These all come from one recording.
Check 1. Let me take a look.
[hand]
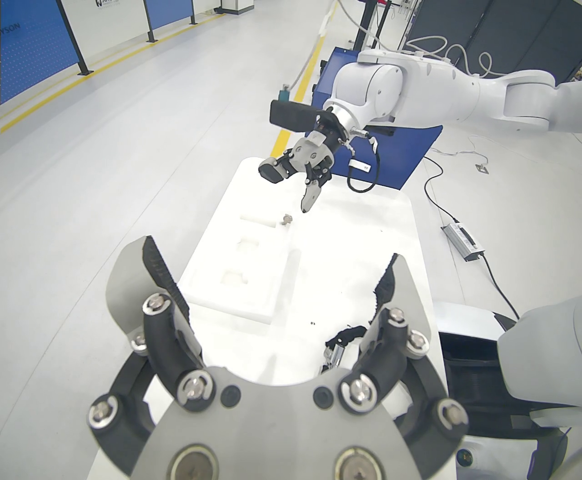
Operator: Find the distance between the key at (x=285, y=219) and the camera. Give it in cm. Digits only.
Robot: 57.3
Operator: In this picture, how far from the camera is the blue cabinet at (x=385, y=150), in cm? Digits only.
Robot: 72.3
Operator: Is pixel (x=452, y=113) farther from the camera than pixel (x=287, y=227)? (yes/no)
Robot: No.
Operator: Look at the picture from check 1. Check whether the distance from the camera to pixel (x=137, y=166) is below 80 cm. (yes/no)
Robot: No.
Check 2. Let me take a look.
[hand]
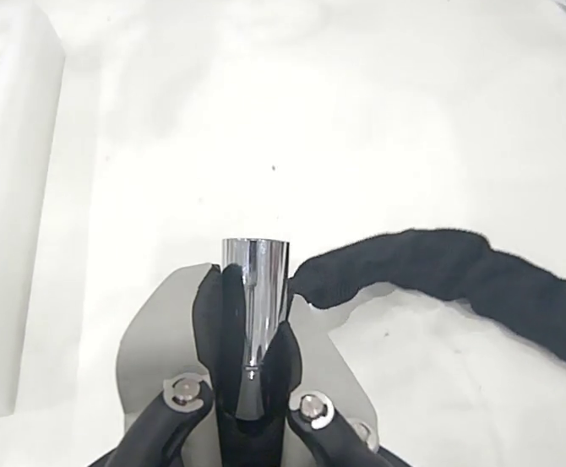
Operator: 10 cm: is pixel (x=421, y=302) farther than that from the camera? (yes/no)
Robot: Yes.
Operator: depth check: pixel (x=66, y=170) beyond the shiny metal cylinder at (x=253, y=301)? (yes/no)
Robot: Yes.
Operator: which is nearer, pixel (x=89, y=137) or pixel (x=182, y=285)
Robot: pixel (x=182, y=285)
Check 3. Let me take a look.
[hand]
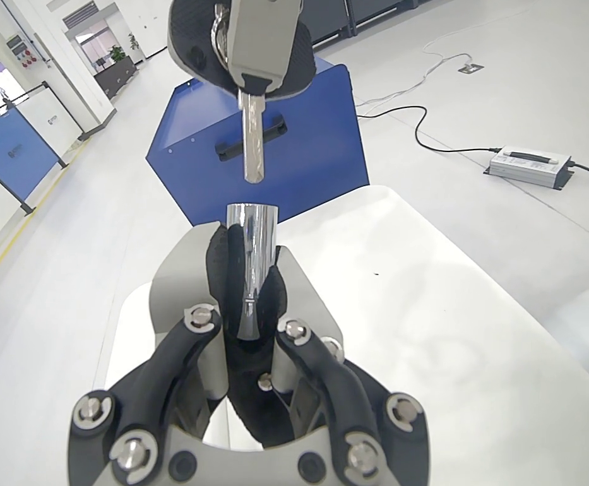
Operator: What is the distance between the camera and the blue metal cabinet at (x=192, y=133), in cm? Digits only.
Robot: 60.8
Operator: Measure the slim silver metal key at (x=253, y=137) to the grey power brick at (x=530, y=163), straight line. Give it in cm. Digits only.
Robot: 157.3
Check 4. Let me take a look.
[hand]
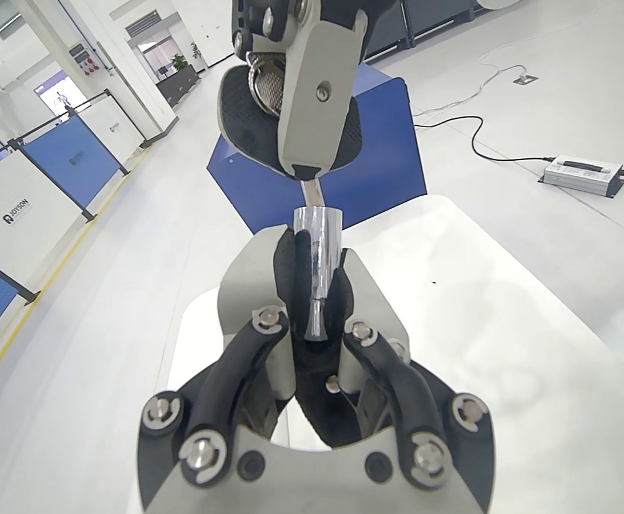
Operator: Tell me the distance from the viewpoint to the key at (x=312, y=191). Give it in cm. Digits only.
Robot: 11.7
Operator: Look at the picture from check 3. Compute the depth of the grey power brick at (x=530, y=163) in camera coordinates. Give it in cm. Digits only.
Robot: 132.3
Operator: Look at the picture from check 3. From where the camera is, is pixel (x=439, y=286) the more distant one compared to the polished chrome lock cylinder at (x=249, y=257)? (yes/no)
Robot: Yes.
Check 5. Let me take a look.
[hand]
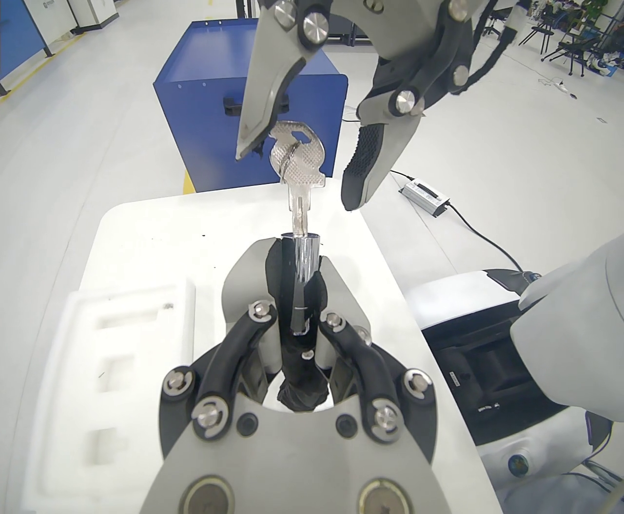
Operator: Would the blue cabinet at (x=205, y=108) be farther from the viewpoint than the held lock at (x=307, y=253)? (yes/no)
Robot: Yes.
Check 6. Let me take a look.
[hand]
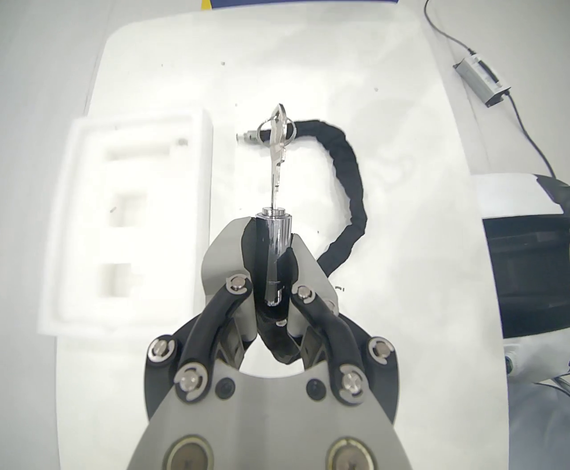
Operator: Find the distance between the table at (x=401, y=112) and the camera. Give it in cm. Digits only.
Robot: 32.0
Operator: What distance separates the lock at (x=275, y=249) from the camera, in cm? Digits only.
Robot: 11.0
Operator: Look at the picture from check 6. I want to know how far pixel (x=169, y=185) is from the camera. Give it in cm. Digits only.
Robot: 27.5
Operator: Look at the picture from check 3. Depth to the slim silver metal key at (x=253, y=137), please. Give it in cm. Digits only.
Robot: 11.7
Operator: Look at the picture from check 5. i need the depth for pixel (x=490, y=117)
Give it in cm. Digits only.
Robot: 223.4
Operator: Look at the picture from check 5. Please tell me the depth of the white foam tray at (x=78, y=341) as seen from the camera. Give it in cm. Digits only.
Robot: 34.1
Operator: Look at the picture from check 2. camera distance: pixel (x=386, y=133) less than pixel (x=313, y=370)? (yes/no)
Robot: No.
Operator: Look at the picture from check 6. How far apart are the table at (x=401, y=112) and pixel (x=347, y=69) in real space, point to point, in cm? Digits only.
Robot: 11.5
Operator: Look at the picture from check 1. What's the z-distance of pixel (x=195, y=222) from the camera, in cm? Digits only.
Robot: 133.4
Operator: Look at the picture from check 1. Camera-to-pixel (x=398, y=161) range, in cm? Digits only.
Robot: 74.4
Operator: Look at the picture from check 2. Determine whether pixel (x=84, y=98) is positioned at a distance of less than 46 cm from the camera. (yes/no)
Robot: Yes.
